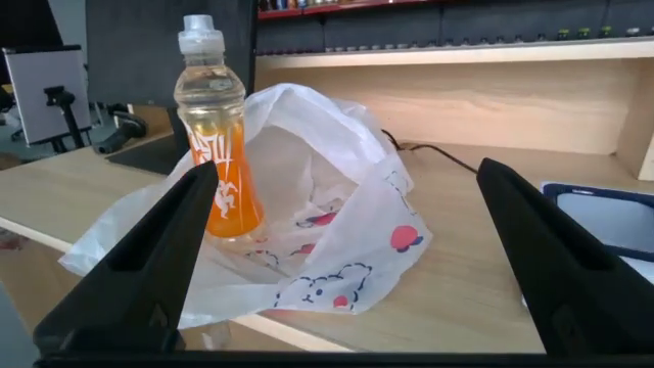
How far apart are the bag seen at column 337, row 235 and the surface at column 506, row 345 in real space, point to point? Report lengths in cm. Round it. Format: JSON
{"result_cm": 15}
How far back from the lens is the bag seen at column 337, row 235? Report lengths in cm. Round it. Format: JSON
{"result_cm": 31}
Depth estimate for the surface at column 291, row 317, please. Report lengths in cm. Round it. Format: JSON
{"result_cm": 29}
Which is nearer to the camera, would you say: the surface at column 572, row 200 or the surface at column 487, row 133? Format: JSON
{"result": "surface at column 572, row 200"}
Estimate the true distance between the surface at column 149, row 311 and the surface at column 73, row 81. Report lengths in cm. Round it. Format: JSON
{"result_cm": 124}
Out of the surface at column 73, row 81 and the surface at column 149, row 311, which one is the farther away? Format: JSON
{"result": "surface at column 73, row 81"}
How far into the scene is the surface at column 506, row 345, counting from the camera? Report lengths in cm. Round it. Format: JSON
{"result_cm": 25}
